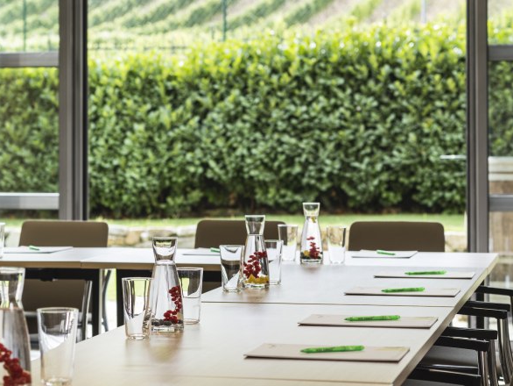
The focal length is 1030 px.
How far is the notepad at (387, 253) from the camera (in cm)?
440.2
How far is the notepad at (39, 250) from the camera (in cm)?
468.8
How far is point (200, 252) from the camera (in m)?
4.506
